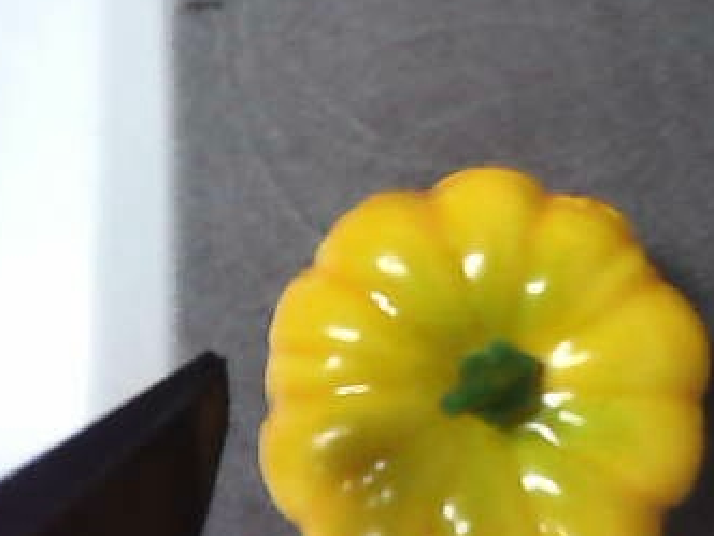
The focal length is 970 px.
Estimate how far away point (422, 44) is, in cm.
23.2
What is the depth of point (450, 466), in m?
0.149
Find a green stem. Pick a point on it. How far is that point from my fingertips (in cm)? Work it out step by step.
Where the fingertips would meet: at (508, 382), depth ≈ 12.3 cm
Green stem: at (500, 377), depth ≈ 15.3 cm
Ahead = object depth − fingertip depth = 15.3 − 12.3 = 3.0 cm
Right of the fingertips ≈ -0.1 cm
Down from the fingertips ≈ 0.6 cm
Distance = √(ahead² + right² + down²) = √(3.0² + (-0.1)² + 0.6²) = 3.1 cm
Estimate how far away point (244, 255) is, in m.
0.216
